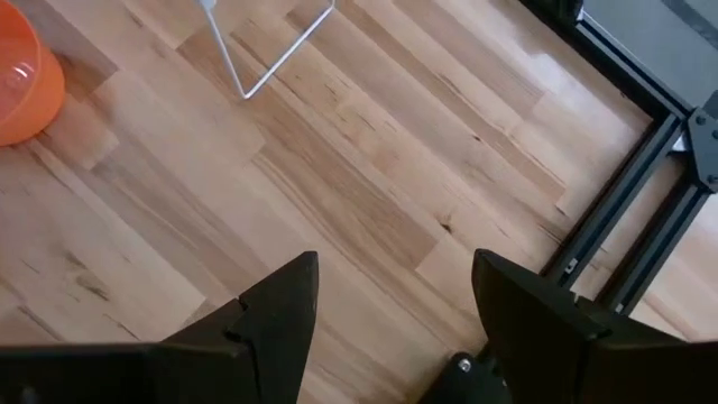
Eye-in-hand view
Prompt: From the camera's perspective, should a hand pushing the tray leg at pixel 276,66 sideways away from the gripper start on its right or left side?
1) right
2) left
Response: 1) right

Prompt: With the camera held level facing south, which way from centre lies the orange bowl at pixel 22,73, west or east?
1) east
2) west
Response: 1) east

